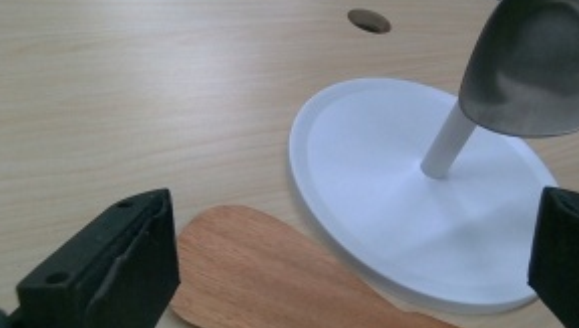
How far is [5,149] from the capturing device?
0.256 m

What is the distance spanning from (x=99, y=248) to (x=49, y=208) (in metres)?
0.192

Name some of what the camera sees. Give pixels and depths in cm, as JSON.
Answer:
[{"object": "wooden rice paddle", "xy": [288, 290], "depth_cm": 22.1}]

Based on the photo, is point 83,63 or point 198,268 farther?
point 83,63

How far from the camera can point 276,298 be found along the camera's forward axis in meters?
0.217

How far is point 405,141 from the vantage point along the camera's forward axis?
12.48 inches

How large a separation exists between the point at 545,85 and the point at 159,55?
27.0cm

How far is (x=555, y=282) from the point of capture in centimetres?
8.2

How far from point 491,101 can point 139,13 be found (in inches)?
11.94

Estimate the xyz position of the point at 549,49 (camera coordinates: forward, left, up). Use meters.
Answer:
(0.178, -0.109, 0.048)

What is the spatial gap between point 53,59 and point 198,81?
101 mm

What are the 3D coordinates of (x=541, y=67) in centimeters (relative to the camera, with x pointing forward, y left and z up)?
(18.3, -10.8, 4.1)

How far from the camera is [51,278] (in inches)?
2.49

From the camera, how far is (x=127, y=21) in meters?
0.370

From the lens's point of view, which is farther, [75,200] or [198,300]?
[75,200]

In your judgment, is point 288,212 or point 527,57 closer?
point 527,57

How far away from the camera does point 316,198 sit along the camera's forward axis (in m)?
0.262

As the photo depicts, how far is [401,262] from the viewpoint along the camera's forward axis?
24.1cm
